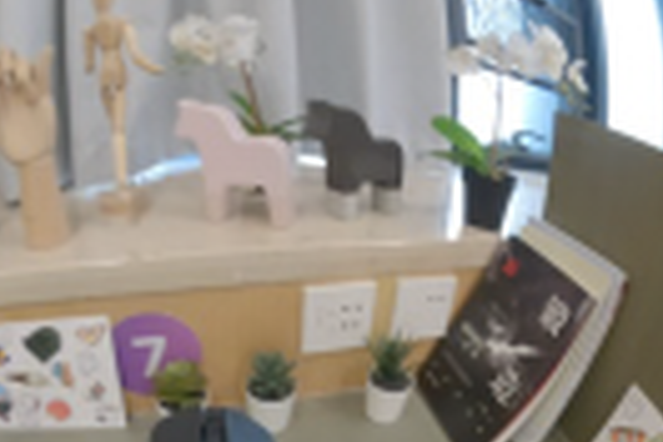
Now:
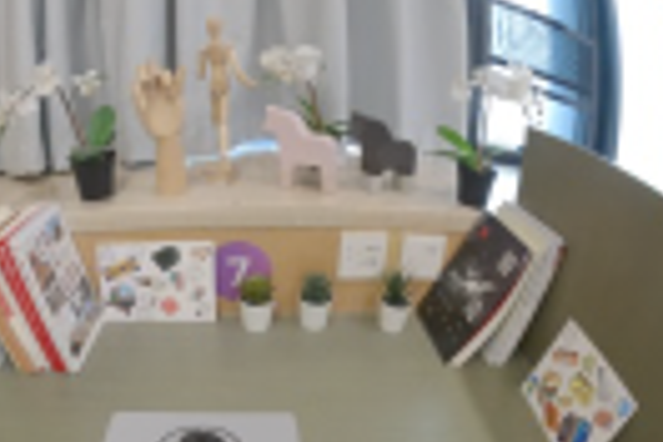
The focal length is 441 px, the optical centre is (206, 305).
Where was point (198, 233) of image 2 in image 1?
[84, 306]
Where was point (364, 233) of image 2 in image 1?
[338, 285]
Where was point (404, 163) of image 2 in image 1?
[389, 172]
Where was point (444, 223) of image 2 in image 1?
[452, 258]
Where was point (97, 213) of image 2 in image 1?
out of view
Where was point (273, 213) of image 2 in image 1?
[196, 266]
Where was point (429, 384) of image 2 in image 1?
out of view
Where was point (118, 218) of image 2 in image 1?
out of view
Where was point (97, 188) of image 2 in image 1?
out of view
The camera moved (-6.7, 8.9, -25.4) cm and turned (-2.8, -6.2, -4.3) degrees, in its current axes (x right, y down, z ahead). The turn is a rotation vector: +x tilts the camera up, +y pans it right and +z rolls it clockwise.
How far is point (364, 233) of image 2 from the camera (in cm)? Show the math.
Same point in image 1: (338, 285)
Lens distortion: too large to triangulate
Depth ~ 71.2 cm
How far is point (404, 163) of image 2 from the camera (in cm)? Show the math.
Same point in image 1: (389, 172)
Lens distortion: too large to triangulate
Depth ~ 73.3 cm
